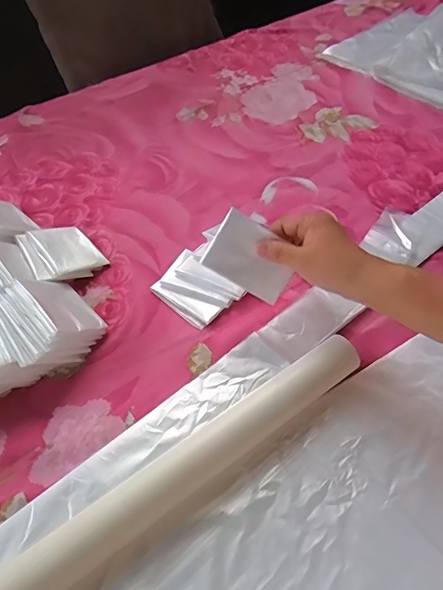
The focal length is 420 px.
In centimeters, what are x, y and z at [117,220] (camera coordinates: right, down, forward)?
(-13.8, -9.8, 56.1)

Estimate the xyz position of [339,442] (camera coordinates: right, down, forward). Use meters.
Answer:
(0.107, 0.134, 0.372)

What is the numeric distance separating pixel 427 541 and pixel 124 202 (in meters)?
0.512

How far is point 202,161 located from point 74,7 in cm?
49.8

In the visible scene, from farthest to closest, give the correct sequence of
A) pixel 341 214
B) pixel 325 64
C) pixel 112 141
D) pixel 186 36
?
1. pixel 186 36
2. pixel 325 64
3. pixel 112 141
4. pixel 341 214

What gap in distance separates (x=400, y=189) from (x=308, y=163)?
0.136m

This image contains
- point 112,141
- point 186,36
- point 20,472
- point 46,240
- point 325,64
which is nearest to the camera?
point 20,472

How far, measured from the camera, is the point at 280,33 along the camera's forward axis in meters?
0.880

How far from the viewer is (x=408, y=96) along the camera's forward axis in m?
0.734

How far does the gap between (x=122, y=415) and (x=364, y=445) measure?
0.227 metres

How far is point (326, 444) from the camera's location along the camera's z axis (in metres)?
0.371

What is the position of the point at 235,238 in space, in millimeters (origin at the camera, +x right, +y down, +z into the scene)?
(14, -54, 405)

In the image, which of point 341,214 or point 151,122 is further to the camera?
point 151,122

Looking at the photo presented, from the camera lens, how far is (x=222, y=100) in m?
0.730

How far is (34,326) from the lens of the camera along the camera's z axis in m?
0.404

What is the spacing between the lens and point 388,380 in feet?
1.330

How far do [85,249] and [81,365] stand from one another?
151mm

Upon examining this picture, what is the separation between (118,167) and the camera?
0.627 meters

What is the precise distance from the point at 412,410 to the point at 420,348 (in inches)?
2.76

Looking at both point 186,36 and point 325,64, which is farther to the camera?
point 186,36

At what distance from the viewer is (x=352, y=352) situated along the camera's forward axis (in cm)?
39.7

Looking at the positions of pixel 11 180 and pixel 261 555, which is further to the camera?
pixel 11 180

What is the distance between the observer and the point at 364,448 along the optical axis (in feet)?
1.210
